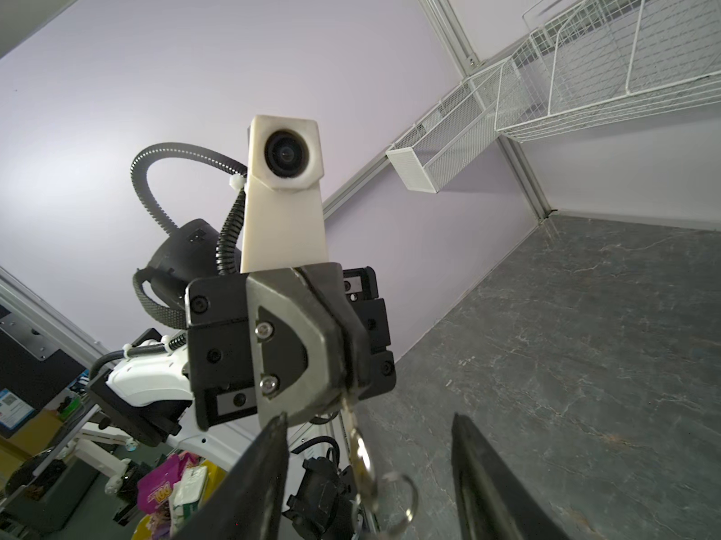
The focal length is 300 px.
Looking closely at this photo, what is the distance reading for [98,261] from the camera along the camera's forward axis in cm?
63.3

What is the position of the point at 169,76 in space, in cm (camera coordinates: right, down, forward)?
(-37.4, -35.7, 59.3)

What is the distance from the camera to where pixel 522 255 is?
2.425 ft

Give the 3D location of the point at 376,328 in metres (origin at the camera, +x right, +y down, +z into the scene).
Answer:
(0.010, 0.033, 0.185)

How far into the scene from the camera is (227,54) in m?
0.607

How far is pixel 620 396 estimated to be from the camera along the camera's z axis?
404mm

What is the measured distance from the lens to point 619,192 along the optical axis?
1.994ft

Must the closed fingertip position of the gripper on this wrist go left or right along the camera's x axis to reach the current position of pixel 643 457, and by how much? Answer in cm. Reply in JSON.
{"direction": "right", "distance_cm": 32.8}

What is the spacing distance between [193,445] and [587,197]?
0.883 meters

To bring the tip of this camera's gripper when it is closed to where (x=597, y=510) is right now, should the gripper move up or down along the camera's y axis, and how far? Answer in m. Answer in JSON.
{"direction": "down", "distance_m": 0.209}

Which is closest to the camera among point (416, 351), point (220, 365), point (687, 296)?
point (220, 365)

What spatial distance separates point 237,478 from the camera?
0.236 feet

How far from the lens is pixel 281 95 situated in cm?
64.2

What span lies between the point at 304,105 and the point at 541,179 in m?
0.618

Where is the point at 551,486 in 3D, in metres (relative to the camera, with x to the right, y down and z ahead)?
(0.245, 0.259, 0.388)

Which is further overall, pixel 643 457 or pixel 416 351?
pixel 416 351

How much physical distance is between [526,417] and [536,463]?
0.063m

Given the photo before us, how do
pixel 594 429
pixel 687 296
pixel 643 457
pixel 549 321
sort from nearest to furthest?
pixel 643 457 < pixel 594 429 < pixel 687 296 < pixel 549 321

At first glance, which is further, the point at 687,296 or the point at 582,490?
the point at 687,296

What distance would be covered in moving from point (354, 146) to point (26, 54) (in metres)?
0.608

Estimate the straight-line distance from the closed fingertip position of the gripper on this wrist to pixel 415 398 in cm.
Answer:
59.8

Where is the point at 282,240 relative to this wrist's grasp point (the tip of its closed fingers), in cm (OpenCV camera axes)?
(-4.0, -6.1, 5.7)

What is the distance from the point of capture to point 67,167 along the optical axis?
1.936ft

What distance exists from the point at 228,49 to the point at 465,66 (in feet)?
1.713

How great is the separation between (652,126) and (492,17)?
34.9cm

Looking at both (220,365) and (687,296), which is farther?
(687,296)

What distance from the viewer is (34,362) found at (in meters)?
0.680
